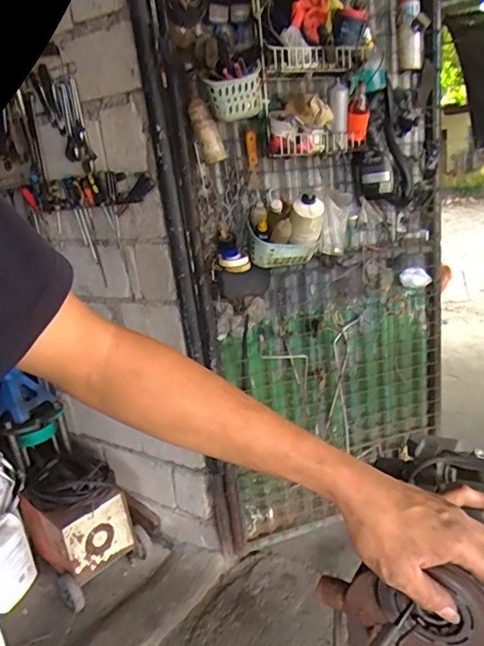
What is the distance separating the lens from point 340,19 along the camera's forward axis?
4.247ft

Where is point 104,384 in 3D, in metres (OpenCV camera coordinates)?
(-0.118, 0.053, 0.433)

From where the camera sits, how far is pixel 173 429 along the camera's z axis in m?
0.435

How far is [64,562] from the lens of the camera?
1735 mm

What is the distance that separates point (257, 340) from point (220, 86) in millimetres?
769

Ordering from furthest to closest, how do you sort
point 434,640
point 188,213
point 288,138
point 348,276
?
point 348,276 → point 188,213 → point 288,138 → point 434,640

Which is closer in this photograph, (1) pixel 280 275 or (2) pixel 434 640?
(2) pixel 434 640

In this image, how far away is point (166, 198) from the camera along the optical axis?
57.91 inches

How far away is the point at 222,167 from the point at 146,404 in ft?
3.779

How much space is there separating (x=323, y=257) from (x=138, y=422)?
4.126ft

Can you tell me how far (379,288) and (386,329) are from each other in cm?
16.4

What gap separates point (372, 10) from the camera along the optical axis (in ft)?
4.830

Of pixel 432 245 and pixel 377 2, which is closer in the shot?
pixel 377 2

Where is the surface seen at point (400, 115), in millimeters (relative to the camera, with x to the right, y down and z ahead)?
(513, -670, 1553)

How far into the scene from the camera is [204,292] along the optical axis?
5.096 ft

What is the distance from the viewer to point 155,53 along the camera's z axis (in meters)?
1.335

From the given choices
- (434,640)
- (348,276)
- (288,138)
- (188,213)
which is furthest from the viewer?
(348,276)

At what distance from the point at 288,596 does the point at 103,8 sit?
6.223ft

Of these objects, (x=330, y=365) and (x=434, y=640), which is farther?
(x=330, y=365)

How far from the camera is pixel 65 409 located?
2064mm

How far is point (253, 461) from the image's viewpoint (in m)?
0.424

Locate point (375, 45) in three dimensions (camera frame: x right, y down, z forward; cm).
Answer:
(38.4, -79.9, 138.3)

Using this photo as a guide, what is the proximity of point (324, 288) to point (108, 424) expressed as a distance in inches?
41.17
